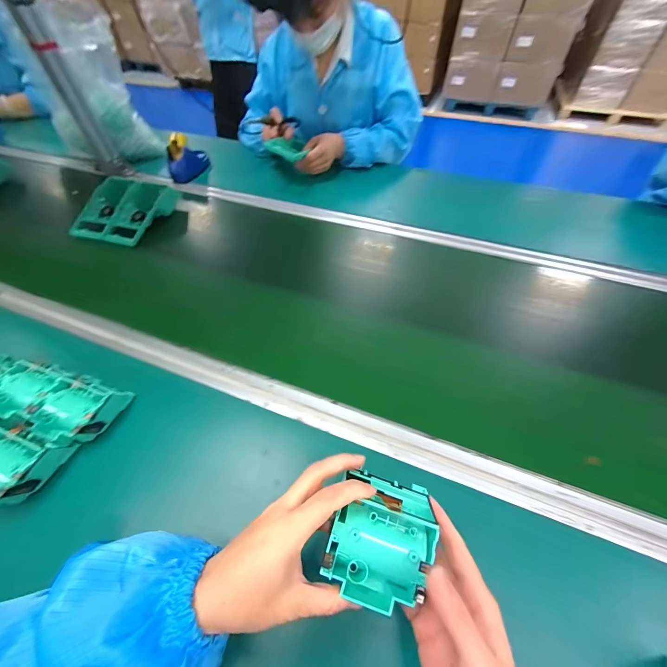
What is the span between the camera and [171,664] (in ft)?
0.575

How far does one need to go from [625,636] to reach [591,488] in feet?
1.103

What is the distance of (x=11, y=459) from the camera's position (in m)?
0.318

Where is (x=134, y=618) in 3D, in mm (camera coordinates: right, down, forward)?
(-120, 172, 178)

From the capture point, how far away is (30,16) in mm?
574

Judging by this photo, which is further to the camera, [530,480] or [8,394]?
[8,394]

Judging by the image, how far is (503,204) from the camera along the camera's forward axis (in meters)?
1.039

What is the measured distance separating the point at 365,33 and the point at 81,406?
97.7 cm

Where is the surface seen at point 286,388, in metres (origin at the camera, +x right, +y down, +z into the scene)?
(-0.064, 0.076, 0.403)

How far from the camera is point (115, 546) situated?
212mm

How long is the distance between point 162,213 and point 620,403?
175.6cm

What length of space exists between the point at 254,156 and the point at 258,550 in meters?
0.954

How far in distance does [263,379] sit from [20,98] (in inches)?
61.77

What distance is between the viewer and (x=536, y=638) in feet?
1.026

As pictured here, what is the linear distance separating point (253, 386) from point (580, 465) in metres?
0.645

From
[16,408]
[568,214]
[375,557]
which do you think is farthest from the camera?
[568,214]

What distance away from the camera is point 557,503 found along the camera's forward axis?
0.318m

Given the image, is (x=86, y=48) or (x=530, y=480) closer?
(x=530, y=480)

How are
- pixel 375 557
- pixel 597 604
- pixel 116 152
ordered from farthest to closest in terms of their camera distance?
pixel 116 152 > pixel 597 604 > pixel 375 557

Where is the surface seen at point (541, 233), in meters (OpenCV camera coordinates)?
(0.705, -0.339, 1.001)

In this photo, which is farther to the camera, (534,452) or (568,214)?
(568,214)

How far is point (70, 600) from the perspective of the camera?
7.38 inches

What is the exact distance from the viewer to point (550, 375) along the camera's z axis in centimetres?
137.3
